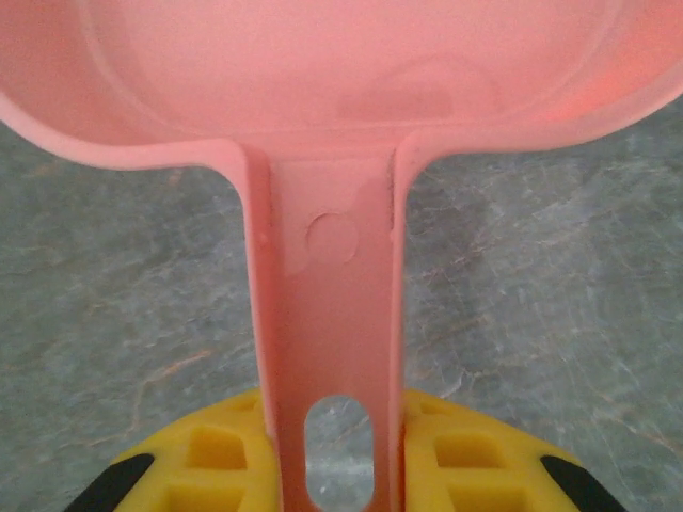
**Depth reading at the point at column 599, row 128?
[A] 4.3 centimetres [B] 6.2 centimetres**
[B]

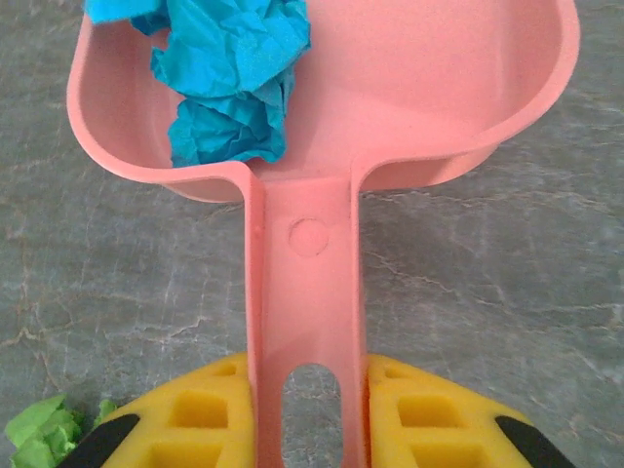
**Depth reading at the point at column 277, row 415?
[A] 12.6 centimetres [B] 8.0 centimetres [C] 3.3 centimetres [D] 5.1 centimetres**
[B]

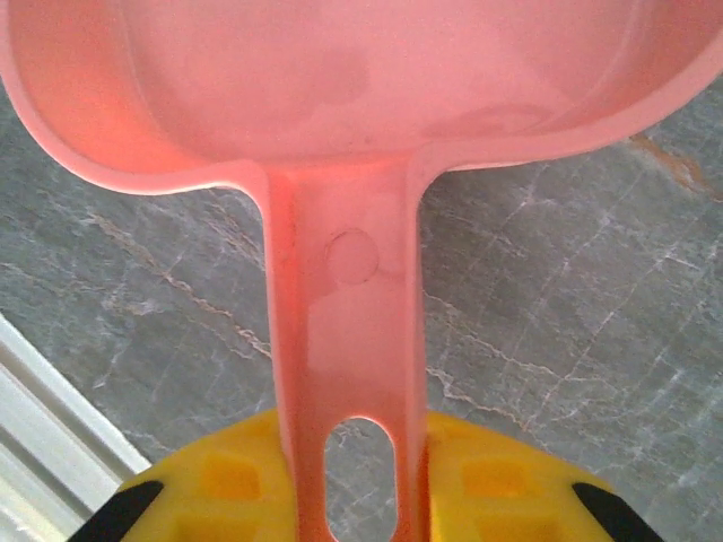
**Depth reading at the point at column 172, row 303?
[A] 14.1 centimetres [B] 8.8 centimetres**
[A]

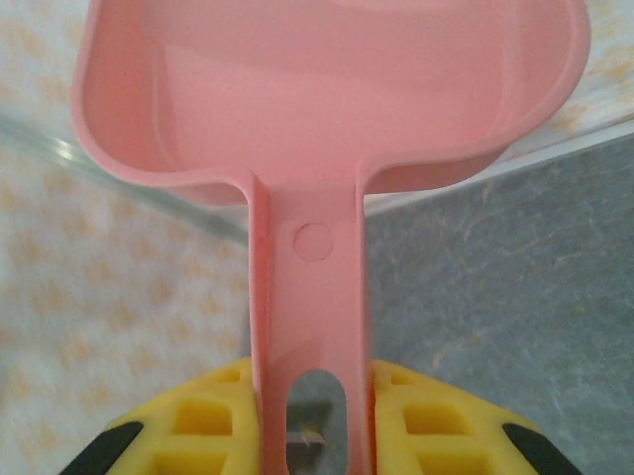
**Depth reading at the point at column 56, row 129?
[A] 122.8 centimetres [B] 67.2 centimetres**
[B]

